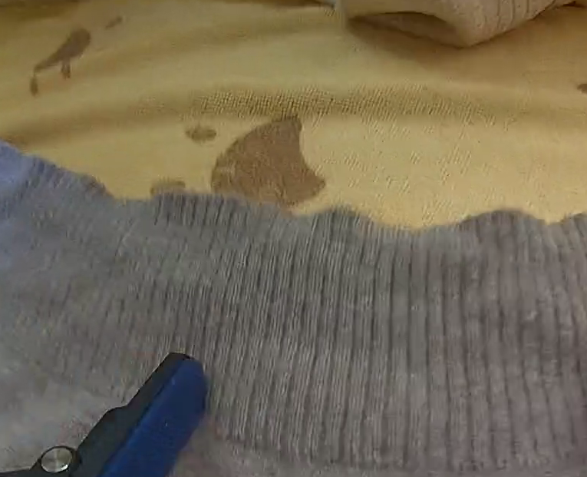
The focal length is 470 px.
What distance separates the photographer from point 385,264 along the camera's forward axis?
0.397 feet

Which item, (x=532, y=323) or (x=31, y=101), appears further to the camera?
(x=31, y=101)

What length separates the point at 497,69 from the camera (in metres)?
0.17

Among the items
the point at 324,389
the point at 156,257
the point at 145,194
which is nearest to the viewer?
the point at 324,389

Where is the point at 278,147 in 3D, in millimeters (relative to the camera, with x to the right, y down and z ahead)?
(-6, -32, 167)

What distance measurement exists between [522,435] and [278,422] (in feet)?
0.19

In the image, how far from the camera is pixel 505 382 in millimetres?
98

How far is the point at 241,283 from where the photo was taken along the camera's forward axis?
0.13 m

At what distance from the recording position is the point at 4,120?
21.9 centimetres

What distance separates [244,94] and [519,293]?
131 mm

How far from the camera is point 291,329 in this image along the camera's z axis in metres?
0.12

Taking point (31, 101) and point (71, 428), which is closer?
point (71, 428)

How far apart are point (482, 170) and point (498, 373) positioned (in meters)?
0.07

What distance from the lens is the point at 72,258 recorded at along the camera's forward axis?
146mm

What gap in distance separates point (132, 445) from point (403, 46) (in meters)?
0.17

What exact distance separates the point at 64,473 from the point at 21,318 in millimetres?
81

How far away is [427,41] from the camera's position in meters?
0.18

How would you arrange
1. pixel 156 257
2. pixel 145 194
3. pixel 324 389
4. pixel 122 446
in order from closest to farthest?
1. pixel 122 446
2. pixel 324 389
3. pixel 156 257
4. pixel 145 194

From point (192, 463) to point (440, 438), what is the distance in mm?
60

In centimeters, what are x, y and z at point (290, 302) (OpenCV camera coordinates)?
(-0.1, 1.7, 12.3)

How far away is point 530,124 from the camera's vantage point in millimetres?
150

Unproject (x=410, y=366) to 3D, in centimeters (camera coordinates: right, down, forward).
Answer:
(2.7, 3.1, 10.7)
